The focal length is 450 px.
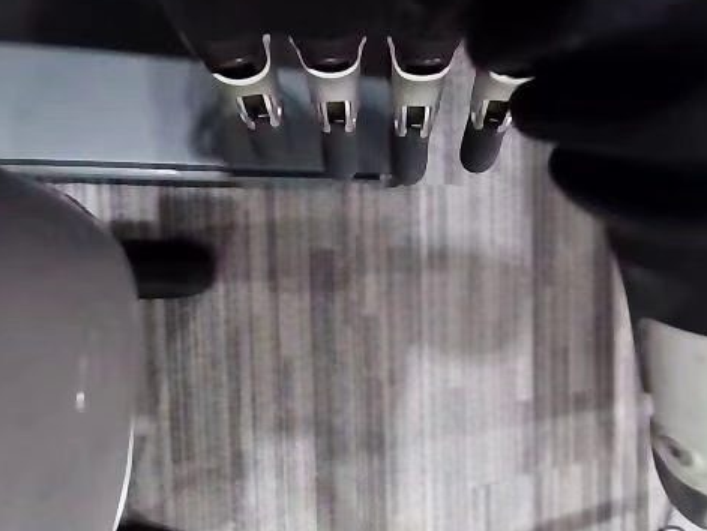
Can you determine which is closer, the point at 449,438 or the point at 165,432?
the point at 165,432

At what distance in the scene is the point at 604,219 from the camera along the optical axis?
0.257 feet

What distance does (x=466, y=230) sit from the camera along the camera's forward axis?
2.157 ft

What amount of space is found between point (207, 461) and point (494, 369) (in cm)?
41.4

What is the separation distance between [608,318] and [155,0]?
0.733 m

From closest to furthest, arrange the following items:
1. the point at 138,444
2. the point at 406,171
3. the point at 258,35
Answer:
the point at 258,35 → the point at 406,171 → the point at 138,444

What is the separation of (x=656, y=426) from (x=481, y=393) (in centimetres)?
59.2

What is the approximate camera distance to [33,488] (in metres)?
0.136

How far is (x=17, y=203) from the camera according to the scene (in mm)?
137

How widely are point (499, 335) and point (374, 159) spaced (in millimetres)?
353

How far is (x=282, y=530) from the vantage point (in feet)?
1.972

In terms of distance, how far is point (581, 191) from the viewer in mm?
80

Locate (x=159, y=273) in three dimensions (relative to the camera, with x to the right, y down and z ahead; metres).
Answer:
(-0.216, 0.010, 0.538)

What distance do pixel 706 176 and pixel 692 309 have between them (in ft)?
0.097

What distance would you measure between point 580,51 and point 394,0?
30mm

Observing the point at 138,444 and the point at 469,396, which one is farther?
the point at 469,396

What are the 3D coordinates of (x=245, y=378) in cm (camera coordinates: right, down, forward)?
(-13.5, 14.4, 58.8)

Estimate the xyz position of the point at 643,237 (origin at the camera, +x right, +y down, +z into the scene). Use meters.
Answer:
(0.048, -0.005, 0.072)

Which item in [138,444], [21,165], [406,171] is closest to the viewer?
[406,171]

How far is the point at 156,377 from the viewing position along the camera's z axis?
56.5cm

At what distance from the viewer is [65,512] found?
5.95 inches

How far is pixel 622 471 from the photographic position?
0.736 m
